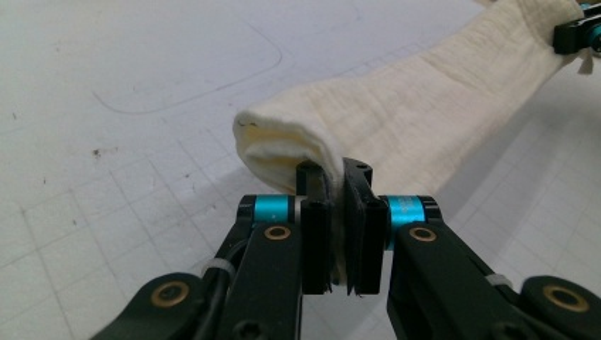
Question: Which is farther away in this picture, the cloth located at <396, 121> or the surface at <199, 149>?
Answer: The surface at <199, 149>.

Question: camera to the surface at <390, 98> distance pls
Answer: 0.159m.

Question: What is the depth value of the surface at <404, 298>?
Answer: 0.069m.

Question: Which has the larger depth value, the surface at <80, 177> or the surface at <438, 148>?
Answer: The surface at <80, 177>.

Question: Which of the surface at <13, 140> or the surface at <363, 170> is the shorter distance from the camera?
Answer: The surface at <363, 170>.

